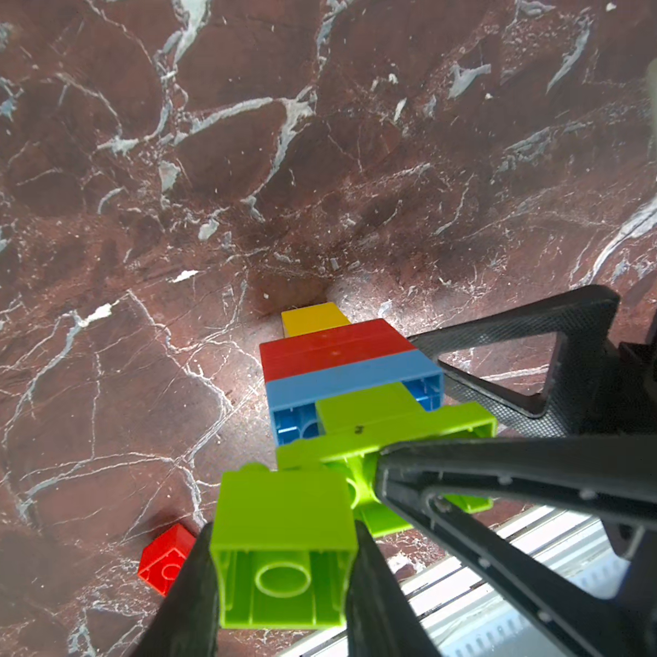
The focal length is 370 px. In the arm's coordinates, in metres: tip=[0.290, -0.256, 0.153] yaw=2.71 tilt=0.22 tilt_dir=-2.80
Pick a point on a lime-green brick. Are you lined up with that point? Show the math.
Lime-green brick: pixel (282, 513)
Spot straight below the gripper: (284, 536)
Offset right in the image ≈ -0.002 m
Offset up in the image ≈ 0.013 m
Image right, in the arm's axes = (cos(yaw), sin(yaw)) = (cos(2.71), sin(2.71)) = (-0.908, 0.418)
Image up, in the arm's axes = (-sin(yaw), cos(yaw)) = (-0.418, -0.908)
Move = offset right × image right + offset up × image up = -0.002 × (-0.908, 0.418) + 0.013 × (-0.418, -0.908) = (-0.004, -0.013) m
Target = tip + move = (0.290, -0.256) + (-0.004, -0.013) = (0.286, -0.269) m
Distance to move = √((-0.004)² + (-0.013)²) = 0.014 m
Lined up (within 0.02 m)? 0.014 < 0.02, so yes
